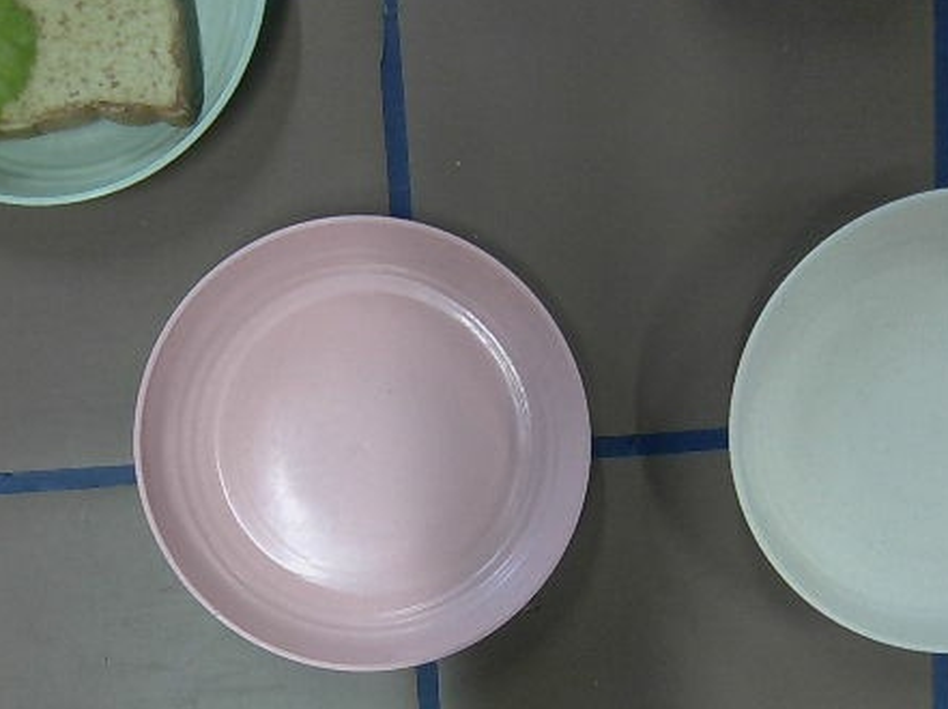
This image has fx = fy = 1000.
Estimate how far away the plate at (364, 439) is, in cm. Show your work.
Physical size ≈ 20.3 cm
Edges: (134, 443), (590, 443)
Size in the image = 590 - 134 = 456 px
Depth = focal length * physical size / size in the image = 1000 * 20.3 / 456 = 44.5 cm
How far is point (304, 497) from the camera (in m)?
0.47
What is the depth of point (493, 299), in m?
0.44
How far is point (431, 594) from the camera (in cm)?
46.8
